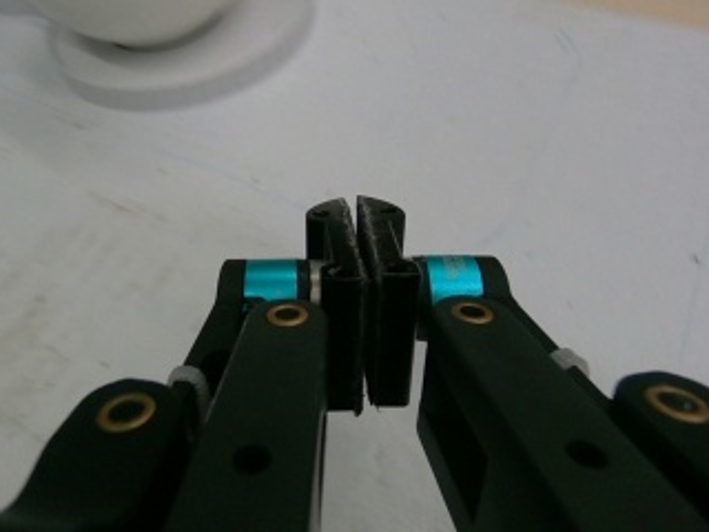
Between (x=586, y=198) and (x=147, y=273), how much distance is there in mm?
188

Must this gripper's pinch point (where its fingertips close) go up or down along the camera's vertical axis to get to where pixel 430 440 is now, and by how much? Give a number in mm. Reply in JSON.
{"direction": "down", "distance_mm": 23}

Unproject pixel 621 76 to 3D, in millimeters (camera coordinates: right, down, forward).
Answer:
(134, -96, 254)

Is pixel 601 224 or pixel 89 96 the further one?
pixel 89 96

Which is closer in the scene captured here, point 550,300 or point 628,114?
point 550,300

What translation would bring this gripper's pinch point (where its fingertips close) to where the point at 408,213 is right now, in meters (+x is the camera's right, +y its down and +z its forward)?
(0.024, -0.029, 0.098)

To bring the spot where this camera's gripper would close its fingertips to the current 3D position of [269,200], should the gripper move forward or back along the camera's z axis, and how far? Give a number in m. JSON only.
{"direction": "forward", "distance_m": 0.105}

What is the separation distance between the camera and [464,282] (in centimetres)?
9.2

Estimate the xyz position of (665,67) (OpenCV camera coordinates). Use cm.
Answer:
(15.7, -10.0, 25.7)

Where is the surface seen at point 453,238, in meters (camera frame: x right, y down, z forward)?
(0.040, -0.011, 0.203)

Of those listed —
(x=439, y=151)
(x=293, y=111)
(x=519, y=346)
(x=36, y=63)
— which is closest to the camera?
(x=519, y=346)

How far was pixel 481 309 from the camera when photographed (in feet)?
0.260

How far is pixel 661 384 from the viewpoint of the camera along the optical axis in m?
0.067

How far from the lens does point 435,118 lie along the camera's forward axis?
0.244m

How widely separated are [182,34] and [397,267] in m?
0.237

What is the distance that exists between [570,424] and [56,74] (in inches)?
13.23

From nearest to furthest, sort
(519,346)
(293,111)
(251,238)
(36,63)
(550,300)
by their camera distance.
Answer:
(519,346) < (550,300) < (251,238) < (293,111) < (36,63)

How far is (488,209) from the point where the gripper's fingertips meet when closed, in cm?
11.8

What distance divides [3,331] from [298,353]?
0.182 metres

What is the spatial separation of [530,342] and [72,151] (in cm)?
25.5

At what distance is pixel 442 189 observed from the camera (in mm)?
217

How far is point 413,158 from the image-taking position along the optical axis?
22.9 cm

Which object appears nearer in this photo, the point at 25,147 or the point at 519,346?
the point at 519,346

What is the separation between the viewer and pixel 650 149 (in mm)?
226

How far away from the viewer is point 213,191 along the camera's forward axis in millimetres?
222

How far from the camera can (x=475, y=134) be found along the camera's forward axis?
9.31 inches

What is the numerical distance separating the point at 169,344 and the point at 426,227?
0.376 ft
